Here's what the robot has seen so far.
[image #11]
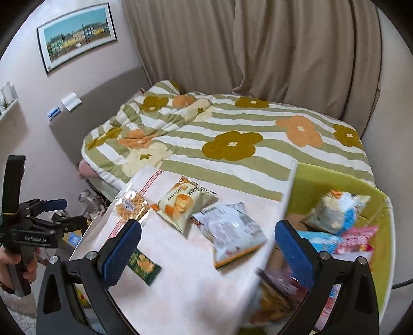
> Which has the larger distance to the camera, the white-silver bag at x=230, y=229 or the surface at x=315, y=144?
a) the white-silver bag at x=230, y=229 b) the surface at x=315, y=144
b)
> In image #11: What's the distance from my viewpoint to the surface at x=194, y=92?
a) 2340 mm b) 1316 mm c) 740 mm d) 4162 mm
b)
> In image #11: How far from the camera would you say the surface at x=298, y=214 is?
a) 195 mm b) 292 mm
b)
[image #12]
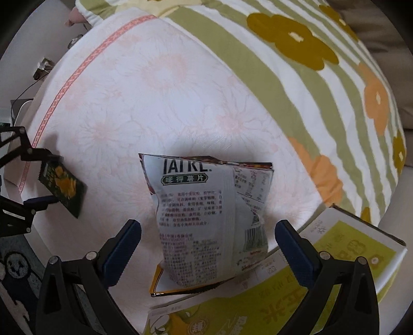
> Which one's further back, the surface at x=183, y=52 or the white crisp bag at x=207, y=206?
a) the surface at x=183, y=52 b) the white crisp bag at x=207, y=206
a)
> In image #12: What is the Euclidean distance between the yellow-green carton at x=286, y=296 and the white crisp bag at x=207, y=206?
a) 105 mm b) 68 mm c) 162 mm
a)
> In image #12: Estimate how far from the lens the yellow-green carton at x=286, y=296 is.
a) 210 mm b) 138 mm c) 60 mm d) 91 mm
d)
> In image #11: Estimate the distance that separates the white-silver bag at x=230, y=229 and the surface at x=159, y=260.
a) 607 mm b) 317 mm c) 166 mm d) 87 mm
c)
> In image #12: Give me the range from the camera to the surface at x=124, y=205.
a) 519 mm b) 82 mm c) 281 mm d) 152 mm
d)
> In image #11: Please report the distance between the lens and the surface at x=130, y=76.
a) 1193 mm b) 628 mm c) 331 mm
a)
